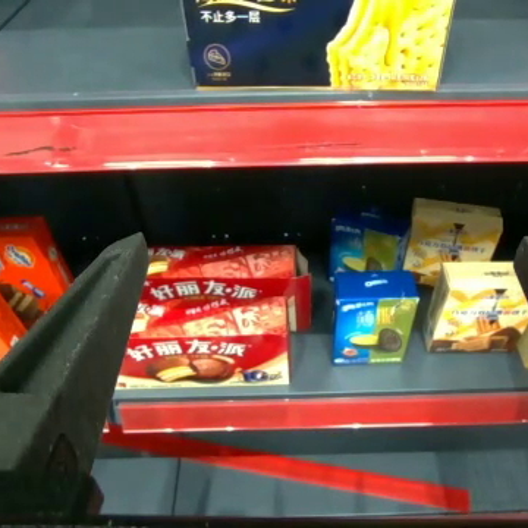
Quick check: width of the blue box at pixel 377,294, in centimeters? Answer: It measures about 9.7 centimeters.
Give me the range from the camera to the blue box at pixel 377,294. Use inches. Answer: Depth: 22.4 inches.
